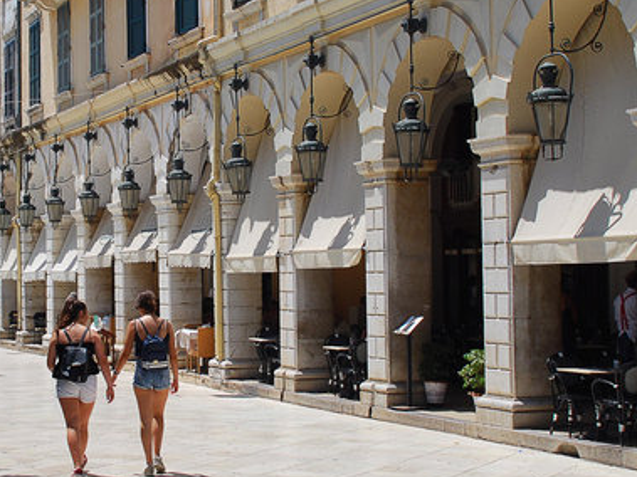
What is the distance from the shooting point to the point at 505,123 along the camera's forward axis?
13344 millimetres

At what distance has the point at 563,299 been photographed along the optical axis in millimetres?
15995

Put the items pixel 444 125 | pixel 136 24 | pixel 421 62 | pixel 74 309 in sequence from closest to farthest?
pixel 74 309, pixel 421 62, pixel 444 125, pixel 136 24

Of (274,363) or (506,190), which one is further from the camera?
(274,363)

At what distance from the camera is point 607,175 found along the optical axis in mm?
12309

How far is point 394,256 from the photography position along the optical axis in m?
15.4

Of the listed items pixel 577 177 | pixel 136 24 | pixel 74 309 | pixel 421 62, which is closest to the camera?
pixel 74 309

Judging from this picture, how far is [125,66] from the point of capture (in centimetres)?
2387

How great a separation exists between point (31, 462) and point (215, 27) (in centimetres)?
1032

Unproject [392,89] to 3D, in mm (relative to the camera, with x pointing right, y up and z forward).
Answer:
(968, 1966, 15404)

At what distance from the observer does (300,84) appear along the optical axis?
17.6m

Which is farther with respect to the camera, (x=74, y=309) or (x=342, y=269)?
(x=342, y=269)

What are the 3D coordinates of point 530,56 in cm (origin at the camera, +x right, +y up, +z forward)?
(237, 206, 1330)

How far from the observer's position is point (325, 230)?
55.8 feet

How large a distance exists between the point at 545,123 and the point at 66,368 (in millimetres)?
5276

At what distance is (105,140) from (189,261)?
5800 millimetres

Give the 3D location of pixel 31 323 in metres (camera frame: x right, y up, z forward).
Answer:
(-7.83, -2.33, 31.05)

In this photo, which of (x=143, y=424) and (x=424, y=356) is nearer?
(x=143, y=424)

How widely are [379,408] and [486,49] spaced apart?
16.0 ft

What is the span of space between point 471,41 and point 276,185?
4938mm

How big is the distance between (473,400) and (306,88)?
526 centimetres

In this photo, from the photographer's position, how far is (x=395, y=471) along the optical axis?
1125cm

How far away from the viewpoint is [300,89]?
57.7ft
